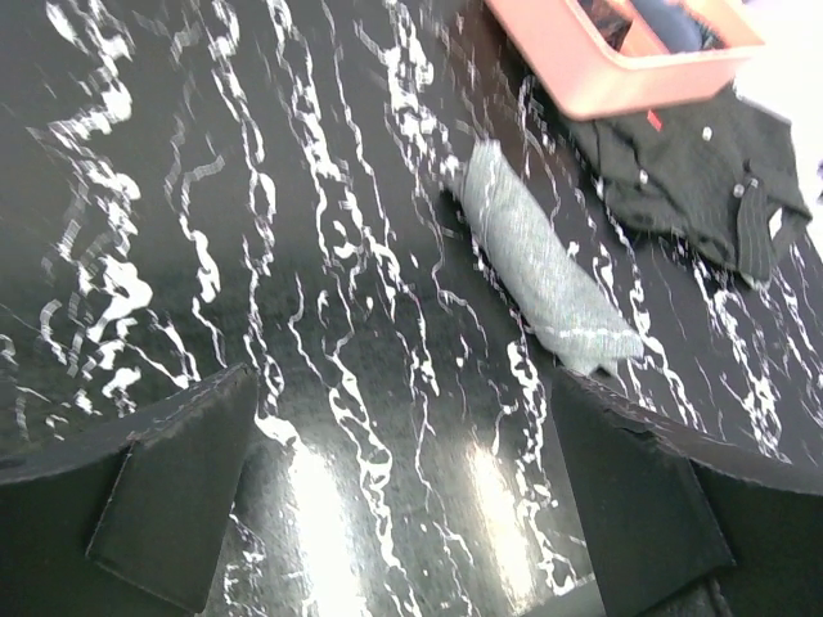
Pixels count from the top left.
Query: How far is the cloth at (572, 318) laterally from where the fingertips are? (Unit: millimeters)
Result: right by 139 millimeters
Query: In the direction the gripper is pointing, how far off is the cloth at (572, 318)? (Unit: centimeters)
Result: 20 centimeters
